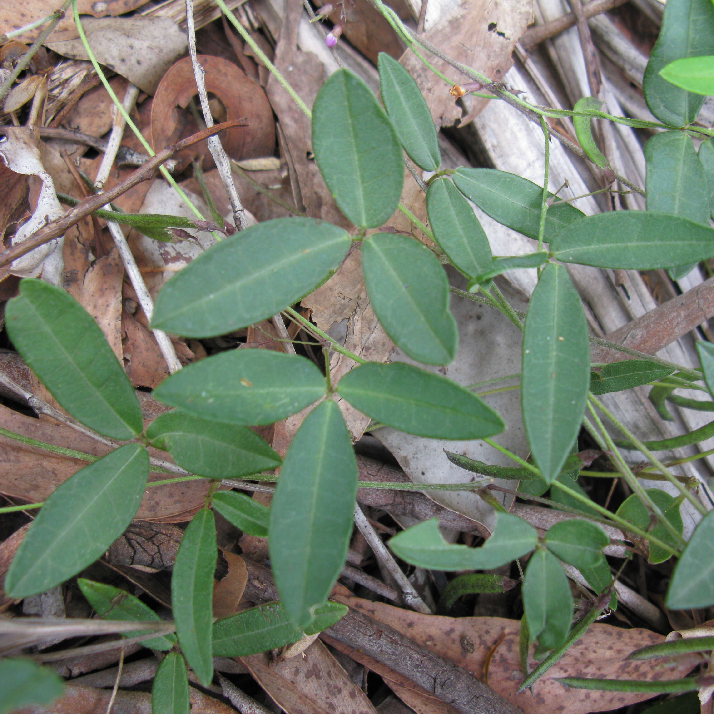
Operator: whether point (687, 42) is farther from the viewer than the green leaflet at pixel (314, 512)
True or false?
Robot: true
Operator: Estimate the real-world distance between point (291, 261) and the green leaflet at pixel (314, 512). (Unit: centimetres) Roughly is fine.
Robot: approx. 5 centimetres
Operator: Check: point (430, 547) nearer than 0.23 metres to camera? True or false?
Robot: true
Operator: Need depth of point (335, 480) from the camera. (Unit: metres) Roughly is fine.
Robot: approx. 0.12 metres
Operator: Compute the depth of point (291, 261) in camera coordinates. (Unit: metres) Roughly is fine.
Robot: approx. 0.13 metres
